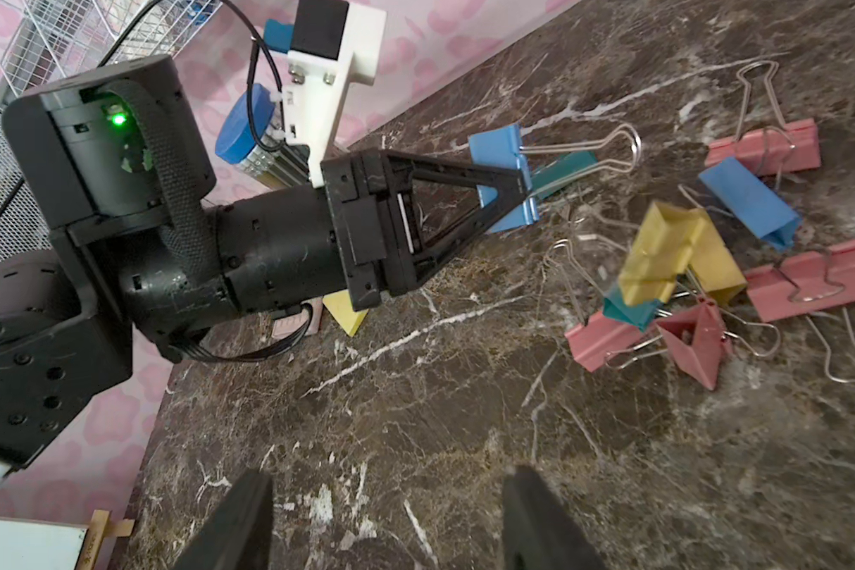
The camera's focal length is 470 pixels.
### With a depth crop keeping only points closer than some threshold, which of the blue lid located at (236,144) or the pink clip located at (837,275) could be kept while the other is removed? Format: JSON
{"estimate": "the pink clip"}

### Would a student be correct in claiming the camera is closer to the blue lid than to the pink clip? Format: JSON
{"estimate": "no"}

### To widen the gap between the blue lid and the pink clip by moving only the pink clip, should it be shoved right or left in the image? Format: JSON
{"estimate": "right"}

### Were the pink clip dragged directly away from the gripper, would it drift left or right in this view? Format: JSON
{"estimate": "right"}

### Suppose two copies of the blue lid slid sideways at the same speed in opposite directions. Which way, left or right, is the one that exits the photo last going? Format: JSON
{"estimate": "right"}

